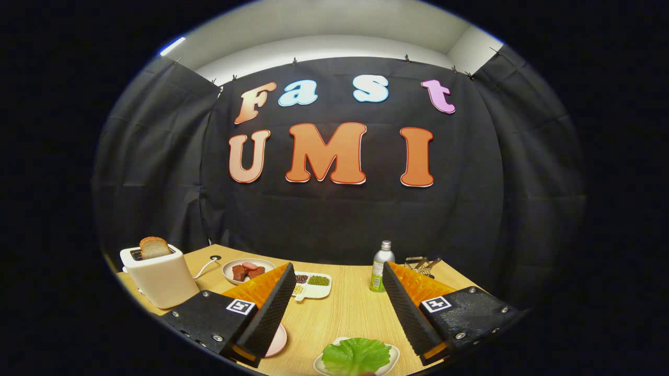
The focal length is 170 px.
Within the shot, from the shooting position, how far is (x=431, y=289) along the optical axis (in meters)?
0.084

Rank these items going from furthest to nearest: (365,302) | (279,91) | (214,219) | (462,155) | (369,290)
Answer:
(214,219), (279,91), (462,155), (369,290), (365,302)

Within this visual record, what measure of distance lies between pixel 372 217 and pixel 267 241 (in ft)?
1.943

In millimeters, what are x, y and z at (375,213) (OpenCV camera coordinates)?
(161, 98, 757)

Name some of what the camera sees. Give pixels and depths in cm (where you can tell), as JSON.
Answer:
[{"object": "small white tray", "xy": [393, 358]}, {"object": "browned bread slice", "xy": [154, 247]}, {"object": "pink plate", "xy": [277, 340]}, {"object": "cream toaster", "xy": [159, 278]}, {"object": "green lettuce leaf", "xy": [356, 356]}, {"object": "small green-labelled bottle", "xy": [378, 267], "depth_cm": 44.4}]

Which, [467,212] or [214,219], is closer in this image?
[467,212]

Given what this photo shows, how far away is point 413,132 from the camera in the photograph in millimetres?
718

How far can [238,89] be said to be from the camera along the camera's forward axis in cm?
92.3

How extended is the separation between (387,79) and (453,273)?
44.57 inches

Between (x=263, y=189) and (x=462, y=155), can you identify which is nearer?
(x=462, y=155)

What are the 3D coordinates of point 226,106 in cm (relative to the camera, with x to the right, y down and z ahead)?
(-86.8, -77.6, 93.3)

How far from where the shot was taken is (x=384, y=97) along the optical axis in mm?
740

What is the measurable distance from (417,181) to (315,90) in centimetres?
78.6

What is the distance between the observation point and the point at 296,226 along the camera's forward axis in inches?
32.67

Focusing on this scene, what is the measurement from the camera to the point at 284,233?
84.5 cm

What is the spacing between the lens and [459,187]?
0.685m

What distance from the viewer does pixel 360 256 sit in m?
0.773

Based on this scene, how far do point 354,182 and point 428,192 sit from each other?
0.349 meters
